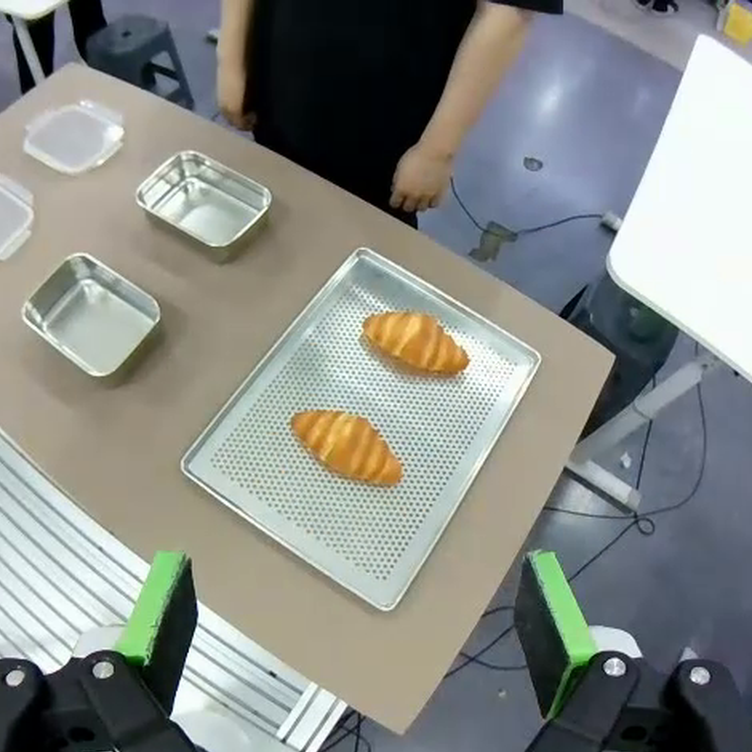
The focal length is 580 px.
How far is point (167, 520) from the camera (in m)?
0.658
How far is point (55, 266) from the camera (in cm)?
77.6
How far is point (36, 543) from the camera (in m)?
0.754
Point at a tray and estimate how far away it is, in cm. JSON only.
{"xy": [309, 512], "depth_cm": 67.6}
